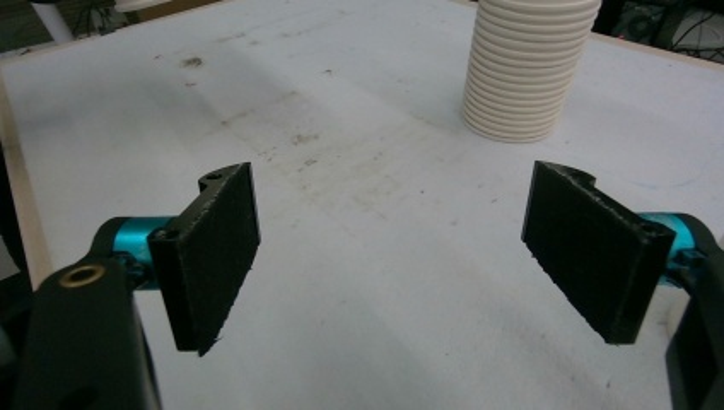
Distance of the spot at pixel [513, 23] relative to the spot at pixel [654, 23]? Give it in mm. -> approx. 1553 millimeters
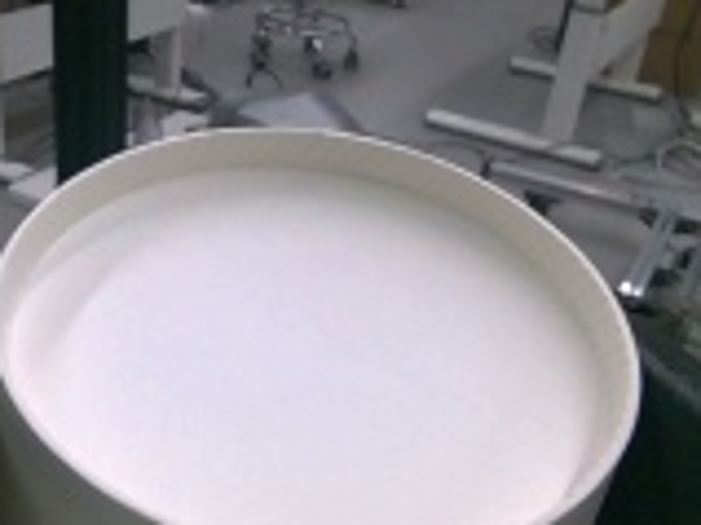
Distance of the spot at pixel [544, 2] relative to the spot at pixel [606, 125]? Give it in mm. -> approx. 1509 millimeters
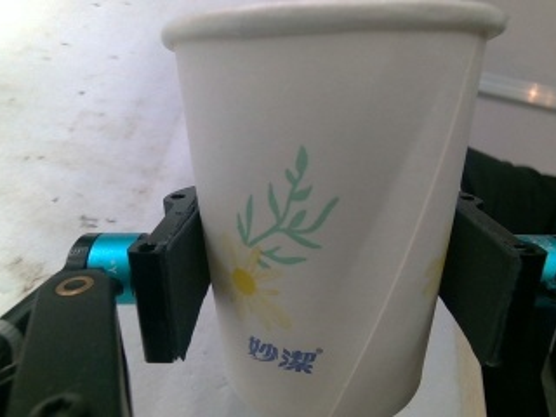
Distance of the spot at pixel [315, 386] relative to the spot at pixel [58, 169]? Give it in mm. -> approx. 165 millimeters
